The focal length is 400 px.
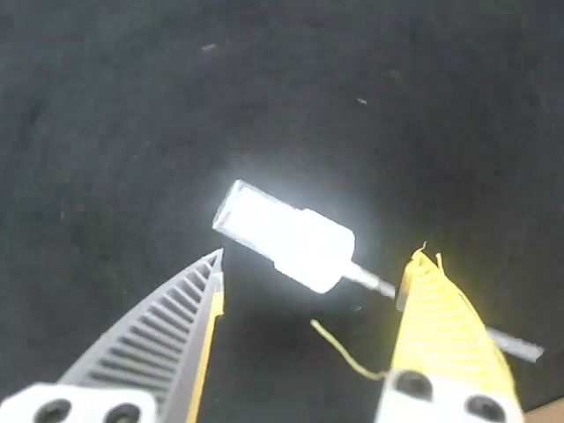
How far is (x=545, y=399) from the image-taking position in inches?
6.95

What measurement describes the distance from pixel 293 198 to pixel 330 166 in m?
0.016

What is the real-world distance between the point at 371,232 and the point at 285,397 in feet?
0.262

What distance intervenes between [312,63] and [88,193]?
0.082 m

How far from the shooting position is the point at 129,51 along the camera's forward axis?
0.117 m

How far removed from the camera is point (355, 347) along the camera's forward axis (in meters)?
0.159

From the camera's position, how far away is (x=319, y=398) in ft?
0.552

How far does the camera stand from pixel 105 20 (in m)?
0.114

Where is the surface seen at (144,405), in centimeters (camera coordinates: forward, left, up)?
(7.0, 2.2, -3.5)

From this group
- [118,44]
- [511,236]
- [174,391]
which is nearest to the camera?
[174,391]

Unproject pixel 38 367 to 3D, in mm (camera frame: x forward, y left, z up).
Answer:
(152, 89, -61)

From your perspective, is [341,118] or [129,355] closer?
[129,355]

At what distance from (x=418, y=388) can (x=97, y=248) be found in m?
0.108

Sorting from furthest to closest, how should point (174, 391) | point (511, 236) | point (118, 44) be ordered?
point (511, 236) > point (118, 44) > point (174, 391)

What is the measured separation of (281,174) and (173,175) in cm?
3.5

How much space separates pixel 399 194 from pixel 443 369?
0.067m

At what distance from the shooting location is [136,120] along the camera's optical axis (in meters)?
0.123

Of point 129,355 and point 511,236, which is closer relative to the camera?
point 129,355

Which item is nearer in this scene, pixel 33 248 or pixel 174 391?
pixel 174 391

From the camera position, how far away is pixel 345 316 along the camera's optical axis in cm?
15.4

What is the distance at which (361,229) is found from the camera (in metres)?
0.141

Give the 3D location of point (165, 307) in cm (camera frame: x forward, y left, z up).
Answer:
(10.1, 2.7, -2.6)

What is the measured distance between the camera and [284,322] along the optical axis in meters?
0.153
